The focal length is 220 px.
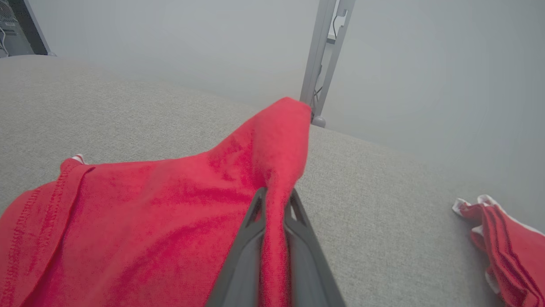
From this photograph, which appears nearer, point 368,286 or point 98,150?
point 368,286

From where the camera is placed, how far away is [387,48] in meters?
0.516

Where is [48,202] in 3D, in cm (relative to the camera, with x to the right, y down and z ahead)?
(-17.1, 3.7, 15.8)

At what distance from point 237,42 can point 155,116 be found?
391 mm

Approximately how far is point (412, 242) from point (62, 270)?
11.18 inches

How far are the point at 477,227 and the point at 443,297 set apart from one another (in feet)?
0.309

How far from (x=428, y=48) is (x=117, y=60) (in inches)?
36.11

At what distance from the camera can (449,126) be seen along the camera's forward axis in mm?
545

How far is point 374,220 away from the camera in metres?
0.216

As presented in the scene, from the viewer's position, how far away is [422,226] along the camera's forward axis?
0.220 meters

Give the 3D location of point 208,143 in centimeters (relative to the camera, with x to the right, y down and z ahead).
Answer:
(-8.0, -1.2, 27.6)

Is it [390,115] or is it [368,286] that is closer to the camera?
[368,286]

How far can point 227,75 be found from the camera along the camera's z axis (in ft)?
2.191

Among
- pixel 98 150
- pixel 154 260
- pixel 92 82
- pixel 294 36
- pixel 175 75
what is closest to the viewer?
pixel 154 260

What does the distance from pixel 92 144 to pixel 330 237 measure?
277 mm

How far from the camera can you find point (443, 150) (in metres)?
0.579

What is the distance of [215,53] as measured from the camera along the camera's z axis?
64.3 centimetres

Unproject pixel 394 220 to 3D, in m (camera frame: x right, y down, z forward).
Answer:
(0.126, 0.070, 0.220)

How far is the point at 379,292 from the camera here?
16.2 cm

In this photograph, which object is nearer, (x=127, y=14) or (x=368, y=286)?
(x=368, y=286)

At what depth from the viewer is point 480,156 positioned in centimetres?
55.1

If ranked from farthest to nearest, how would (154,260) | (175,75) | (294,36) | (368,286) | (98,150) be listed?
(175,75), (294,36), (98,150), (368,286), (154,260)

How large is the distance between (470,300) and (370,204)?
0.371 ft
